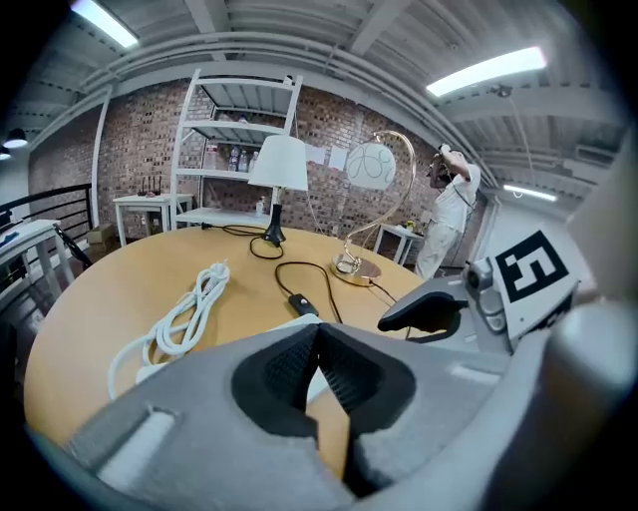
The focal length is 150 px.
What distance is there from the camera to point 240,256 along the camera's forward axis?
0.38m

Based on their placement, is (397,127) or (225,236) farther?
(397,127)

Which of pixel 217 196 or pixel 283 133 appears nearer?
pixel 283 133

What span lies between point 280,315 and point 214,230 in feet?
1.69

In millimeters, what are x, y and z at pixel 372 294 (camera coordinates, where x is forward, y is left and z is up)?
(343, -126, -103)

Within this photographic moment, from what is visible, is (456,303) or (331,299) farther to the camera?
(331,299)

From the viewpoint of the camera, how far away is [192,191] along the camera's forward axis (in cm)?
150.8

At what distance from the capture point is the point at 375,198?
2211 mm

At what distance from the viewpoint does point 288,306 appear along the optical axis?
0.827 ft

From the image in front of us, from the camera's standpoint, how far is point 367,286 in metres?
0.37

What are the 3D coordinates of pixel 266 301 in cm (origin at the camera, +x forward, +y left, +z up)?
(25.1, 9.3, -8.8)

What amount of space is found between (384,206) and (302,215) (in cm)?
134.7

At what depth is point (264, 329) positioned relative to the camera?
19.5cm

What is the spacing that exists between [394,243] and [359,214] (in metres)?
0.91

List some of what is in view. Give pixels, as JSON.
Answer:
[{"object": "person", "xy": [455, 215]}]

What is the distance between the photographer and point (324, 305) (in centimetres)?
27.7

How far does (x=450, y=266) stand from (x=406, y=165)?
3217mm

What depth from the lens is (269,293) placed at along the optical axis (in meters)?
0.27
